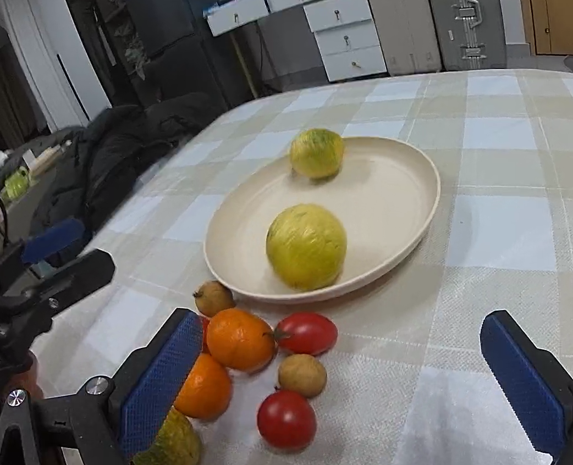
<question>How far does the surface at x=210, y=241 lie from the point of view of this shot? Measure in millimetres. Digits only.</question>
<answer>281</answer>
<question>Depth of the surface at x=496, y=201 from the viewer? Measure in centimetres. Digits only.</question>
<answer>22.5</answer>
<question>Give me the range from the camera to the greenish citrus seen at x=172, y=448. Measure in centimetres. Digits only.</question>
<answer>13.9</answer>
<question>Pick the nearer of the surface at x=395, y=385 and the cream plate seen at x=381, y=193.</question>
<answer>surface at x=395, y=385</answer>
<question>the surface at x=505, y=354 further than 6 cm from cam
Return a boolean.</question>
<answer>True</answer>
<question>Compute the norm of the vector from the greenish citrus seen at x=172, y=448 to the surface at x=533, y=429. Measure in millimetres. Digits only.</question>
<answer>158</answer>
